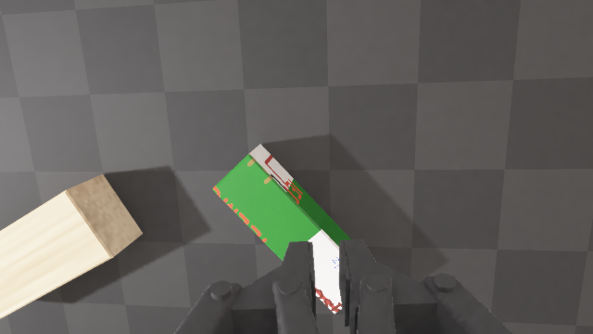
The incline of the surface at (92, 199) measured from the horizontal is 90°.
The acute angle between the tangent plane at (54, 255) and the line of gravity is 90°.
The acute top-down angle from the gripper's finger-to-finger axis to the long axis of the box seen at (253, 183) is 48°.
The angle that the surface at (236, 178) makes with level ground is 0°.
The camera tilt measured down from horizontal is 74°.
